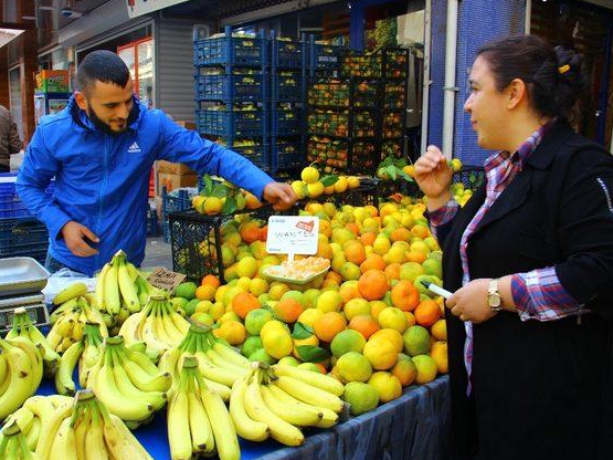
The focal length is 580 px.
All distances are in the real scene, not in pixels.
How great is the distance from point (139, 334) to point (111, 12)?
12.4 metres

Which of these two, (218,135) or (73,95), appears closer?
(73,95)

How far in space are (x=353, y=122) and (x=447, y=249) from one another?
5.90m

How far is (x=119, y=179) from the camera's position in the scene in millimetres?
3322

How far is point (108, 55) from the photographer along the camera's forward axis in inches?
116

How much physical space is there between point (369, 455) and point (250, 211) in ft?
5.59

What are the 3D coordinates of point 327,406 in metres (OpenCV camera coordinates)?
(0.07, 0.57, 1.88)

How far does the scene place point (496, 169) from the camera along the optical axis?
1987 mm

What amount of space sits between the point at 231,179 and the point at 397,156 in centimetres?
499

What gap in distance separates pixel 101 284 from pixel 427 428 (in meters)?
1.59

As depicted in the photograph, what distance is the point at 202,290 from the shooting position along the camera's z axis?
298 centimetres

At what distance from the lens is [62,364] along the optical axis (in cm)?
212

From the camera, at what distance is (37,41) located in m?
19.6

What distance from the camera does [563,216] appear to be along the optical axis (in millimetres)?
1722

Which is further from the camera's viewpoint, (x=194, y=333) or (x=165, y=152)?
(x=165, y=152)

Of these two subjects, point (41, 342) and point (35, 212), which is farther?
point (35, 212)

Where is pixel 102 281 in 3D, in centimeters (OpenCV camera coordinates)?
(-96, 24, 272)

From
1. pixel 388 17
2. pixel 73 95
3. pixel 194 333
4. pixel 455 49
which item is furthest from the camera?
pixel 388 17

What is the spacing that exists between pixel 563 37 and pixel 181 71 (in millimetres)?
6829

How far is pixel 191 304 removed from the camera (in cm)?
291

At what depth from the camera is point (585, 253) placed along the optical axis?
66.2 inches

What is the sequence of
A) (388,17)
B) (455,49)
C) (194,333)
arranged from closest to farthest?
1. (194,333)
2. (455,49)
3. (388,17)

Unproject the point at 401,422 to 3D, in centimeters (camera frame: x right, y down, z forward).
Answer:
(35, 72, 216)
